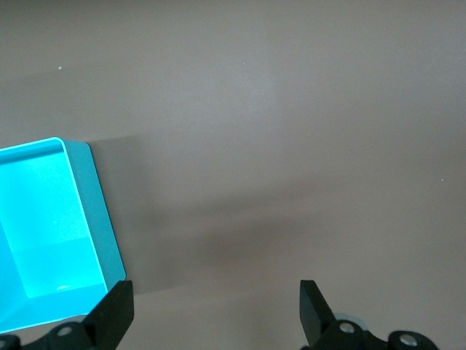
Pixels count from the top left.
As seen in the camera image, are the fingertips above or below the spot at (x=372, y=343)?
Above.
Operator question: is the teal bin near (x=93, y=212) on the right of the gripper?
Nope.
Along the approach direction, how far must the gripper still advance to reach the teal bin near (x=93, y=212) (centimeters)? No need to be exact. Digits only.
35
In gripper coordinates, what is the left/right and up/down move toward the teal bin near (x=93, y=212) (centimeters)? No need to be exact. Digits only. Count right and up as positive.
-25, -3
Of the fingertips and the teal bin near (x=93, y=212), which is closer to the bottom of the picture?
The fingertips.
